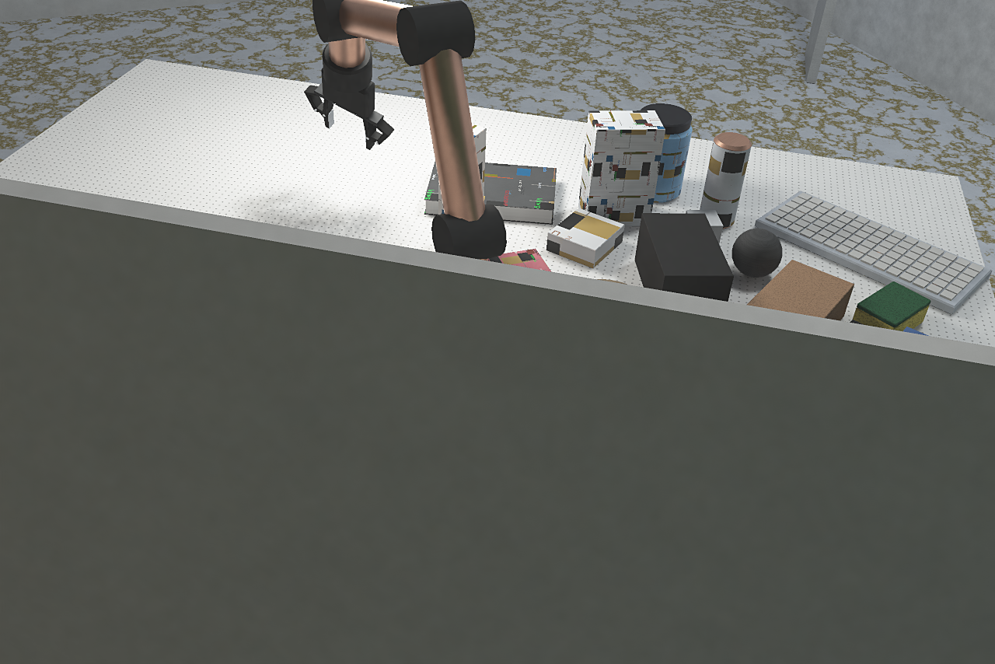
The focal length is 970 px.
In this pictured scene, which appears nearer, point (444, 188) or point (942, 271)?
point (444, 188)

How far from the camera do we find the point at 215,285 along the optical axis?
2.278ft

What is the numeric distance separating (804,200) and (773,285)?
310mm

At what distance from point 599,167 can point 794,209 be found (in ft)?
1.060

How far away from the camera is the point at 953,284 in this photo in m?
1.306

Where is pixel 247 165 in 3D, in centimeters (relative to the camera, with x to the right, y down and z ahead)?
(-39.1, -26.1, 151.4)

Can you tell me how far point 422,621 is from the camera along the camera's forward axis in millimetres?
877

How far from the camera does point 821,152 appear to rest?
129.11 inches

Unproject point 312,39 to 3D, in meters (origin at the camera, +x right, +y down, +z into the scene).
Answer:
(-0.740, -1.174, 3.878)

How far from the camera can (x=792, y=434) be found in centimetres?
65.1

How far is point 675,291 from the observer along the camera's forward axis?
3.930 ft

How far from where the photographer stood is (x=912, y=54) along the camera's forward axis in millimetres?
3816

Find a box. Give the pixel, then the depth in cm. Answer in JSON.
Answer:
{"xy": [682, 256], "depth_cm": 121.9}

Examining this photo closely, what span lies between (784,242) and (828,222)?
7.8 cm

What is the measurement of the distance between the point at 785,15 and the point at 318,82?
2174mm

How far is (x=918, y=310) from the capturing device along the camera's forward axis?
4.012 ft

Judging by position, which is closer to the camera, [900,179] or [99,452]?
[99,452]

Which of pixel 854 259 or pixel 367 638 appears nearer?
pixel 367 638
